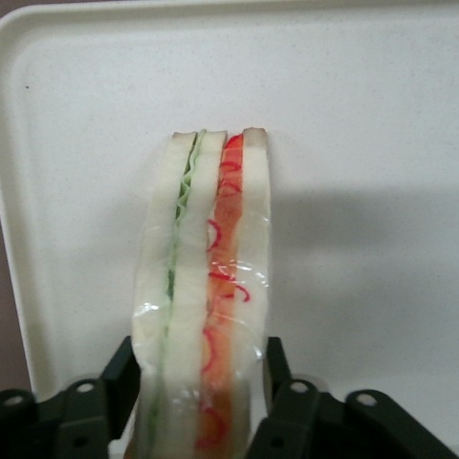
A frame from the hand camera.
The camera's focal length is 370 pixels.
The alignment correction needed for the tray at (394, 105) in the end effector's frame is 9.3 cm to the right and 11.1 cm up.
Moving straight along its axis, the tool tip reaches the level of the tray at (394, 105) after 3.7 cm.
